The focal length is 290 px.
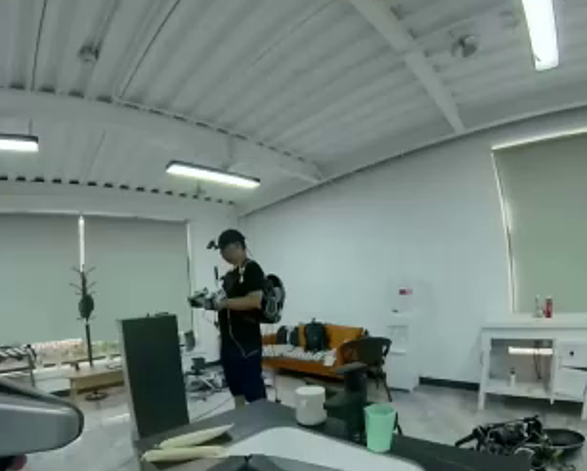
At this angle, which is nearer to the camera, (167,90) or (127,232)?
(167,90)

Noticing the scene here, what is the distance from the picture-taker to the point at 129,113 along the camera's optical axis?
234.8 cm

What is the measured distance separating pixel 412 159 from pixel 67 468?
4525mm

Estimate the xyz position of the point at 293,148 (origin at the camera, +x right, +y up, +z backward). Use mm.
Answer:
(10, 1061, -3595)

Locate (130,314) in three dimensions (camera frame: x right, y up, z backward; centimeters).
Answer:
(-243.2, -110.8, -378.1)

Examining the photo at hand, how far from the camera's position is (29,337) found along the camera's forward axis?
106.32 inches

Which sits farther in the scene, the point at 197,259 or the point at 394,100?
the point at 197,259

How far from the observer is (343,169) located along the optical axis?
387.3 centimetres

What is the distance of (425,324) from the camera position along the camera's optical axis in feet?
10.015

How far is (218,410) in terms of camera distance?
2.431m

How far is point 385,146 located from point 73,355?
15.857 feet

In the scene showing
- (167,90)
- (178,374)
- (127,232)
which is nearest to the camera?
(178,374)

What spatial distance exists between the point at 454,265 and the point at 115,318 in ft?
14.655

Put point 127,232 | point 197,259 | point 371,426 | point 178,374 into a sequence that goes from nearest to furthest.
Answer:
point 371,426 → point 178,374 → point 127,232 → point 197,259

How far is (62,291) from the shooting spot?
3.187 meters

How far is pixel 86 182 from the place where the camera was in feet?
11.635

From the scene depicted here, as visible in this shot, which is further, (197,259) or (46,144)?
(197,259)

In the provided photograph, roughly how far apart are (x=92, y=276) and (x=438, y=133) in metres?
4.739

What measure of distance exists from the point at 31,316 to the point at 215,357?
2.894m

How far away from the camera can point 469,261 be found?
290.1cm

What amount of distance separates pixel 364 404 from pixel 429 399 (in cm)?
250.7

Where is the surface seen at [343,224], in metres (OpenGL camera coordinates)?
(0.669, 0.150, -3.981)

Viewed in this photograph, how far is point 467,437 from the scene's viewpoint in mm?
1414
